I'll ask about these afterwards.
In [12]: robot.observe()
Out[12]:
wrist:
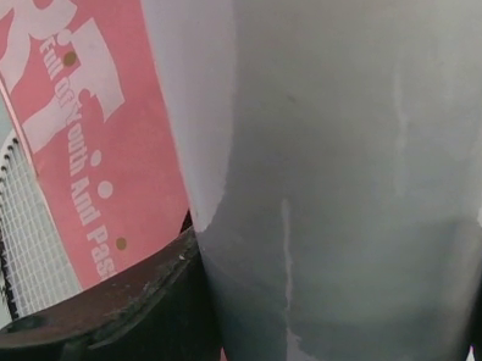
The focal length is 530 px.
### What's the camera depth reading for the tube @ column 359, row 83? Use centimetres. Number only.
6.8

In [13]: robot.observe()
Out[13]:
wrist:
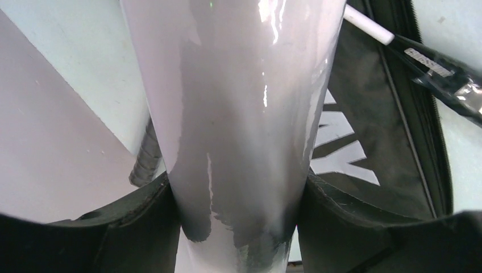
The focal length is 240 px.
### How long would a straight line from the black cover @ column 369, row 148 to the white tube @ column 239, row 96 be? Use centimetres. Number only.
17.0

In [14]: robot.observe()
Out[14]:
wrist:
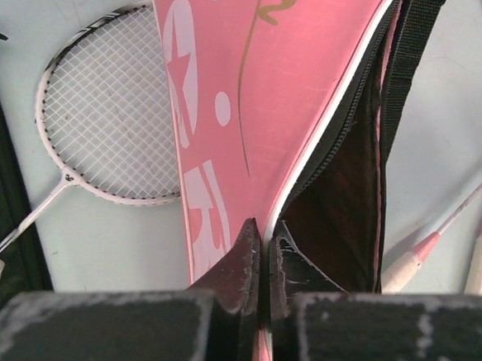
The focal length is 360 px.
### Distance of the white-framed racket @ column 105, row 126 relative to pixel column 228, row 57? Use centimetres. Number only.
25.5

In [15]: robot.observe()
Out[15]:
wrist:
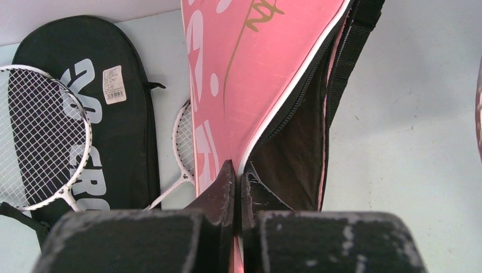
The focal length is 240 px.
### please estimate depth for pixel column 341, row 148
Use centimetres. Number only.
38.4

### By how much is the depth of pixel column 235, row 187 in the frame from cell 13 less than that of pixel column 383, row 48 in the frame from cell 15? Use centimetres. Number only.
33.6

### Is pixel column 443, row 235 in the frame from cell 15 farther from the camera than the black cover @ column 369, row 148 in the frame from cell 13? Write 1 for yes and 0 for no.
1

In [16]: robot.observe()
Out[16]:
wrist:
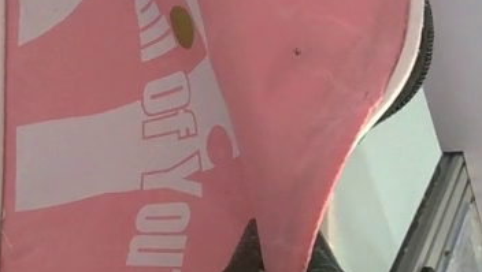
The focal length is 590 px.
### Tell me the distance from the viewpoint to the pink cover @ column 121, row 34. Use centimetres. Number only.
21.4

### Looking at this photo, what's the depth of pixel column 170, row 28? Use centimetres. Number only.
20.1

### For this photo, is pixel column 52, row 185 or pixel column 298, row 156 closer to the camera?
pixel column 298, row 156

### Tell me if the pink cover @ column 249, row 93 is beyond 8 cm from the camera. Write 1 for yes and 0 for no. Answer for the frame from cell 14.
1

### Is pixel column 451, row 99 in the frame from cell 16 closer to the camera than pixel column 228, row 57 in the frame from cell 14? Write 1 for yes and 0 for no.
0

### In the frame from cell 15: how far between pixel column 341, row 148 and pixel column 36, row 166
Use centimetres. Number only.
47.6

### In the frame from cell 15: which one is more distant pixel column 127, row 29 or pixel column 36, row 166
pixel column 127, row 29

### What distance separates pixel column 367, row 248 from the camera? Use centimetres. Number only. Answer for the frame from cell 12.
8.4

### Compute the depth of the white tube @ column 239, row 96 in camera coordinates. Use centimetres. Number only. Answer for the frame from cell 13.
6.5

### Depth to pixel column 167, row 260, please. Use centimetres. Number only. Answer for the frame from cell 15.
3.0

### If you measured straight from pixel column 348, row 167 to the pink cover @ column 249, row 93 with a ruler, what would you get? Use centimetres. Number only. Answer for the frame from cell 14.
14.8

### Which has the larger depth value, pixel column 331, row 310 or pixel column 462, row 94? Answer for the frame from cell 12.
pixel column 331, row 310

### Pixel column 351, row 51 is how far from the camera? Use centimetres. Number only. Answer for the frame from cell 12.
6.5

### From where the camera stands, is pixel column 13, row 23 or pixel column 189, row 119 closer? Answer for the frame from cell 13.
pixel column 189, row 119

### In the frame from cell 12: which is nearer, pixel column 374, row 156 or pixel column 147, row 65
pixel column 374, row 156

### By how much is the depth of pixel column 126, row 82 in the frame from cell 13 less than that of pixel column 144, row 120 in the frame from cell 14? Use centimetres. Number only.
14.1

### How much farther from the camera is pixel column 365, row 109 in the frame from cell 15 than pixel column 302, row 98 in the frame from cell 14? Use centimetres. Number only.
26.8

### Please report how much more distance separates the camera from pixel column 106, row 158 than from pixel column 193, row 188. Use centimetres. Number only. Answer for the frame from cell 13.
25.9

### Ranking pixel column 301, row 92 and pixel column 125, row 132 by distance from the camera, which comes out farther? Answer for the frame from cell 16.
pixel column 125, row 132

